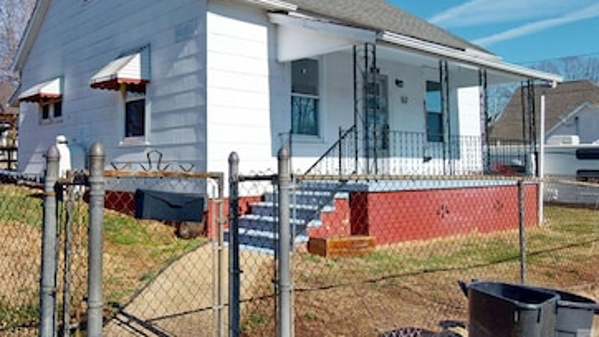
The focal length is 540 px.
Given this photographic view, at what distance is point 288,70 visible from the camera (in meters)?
9.81

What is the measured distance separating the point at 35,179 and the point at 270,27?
23.7ft

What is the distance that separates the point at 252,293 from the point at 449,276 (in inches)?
103

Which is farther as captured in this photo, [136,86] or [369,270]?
[136,86]

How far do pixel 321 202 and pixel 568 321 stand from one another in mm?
4663

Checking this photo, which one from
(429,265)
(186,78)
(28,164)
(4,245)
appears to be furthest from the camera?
(28,164)

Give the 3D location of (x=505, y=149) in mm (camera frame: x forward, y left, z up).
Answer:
(24116, -8462, 877)

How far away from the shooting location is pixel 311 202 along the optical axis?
8.66 meters

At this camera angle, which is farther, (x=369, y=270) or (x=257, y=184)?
(x=257, y=184)

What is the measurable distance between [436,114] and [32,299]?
1111 centimetres

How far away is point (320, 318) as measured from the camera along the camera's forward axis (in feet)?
16.1

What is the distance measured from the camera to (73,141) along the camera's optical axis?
11.4 meters

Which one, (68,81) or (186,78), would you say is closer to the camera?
(186,78)

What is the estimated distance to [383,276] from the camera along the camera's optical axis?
6.53 metres

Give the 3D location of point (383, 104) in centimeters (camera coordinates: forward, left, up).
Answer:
(1226, -180, 143)

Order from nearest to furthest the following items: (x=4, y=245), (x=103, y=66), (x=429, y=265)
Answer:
(x=4, y=245), (x=429, y=265), (x=103, y=66)

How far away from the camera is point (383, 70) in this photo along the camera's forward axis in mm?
12200

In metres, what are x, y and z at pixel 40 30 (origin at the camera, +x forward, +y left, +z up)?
(13.08, 6.78, 3.62)

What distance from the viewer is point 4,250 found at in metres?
6.16

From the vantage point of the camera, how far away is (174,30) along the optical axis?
30.1ft

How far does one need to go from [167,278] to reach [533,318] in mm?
3534

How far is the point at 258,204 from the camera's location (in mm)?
9177

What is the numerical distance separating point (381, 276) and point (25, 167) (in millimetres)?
10445
